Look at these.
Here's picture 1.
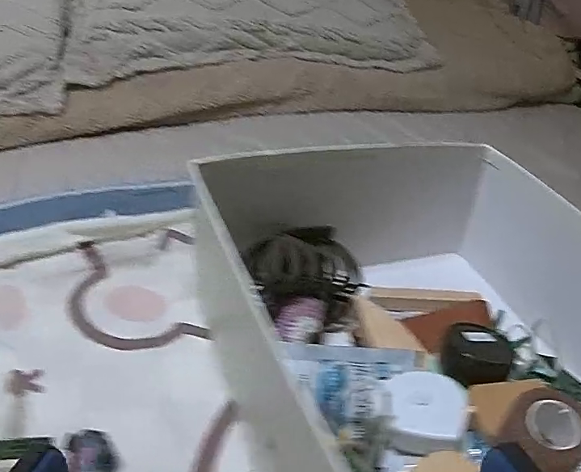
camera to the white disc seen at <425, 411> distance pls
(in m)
Roughly 0.232 m from the viewpoint.

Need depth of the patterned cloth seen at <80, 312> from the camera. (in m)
The camera is 0.340 m from the patterned cloth seen at <80, 312>.

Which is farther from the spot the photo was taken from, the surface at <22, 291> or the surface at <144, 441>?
The surface at <22, 291> sits farther back.

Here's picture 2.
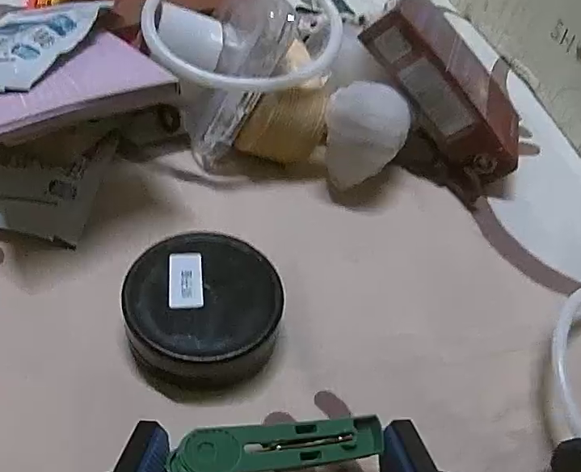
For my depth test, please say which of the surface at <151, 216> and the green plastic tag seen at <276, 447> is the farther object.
It's the surface at <151, 216>.

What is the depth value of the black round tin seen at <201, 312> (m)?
Around 0.137 m.

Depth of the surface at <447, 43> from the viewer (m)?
Looks like 0.200 m.

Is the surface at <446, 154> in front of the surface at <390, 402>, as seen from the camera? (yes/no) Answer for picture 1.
no

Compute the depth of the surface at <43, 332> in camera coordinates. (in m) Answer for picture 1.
Close to 0.318 m.

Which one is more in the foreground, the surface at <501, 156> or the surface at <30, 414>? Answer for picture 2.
Pretty sure it's the surface at <30, 414>.

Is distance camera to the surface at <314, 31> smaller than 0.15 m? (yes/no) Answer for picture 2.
no

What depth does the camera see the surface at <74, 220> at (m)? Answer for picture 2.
0.171 m or so.

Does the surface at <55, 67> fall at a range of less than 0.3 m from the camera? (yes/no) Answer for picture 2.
yes

